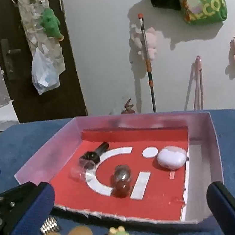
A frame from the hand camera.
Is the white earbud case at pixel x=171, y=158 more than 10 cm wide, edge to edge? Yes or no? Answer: No
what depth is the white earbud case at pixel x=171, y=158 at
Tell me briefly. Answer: 31.7 cm.
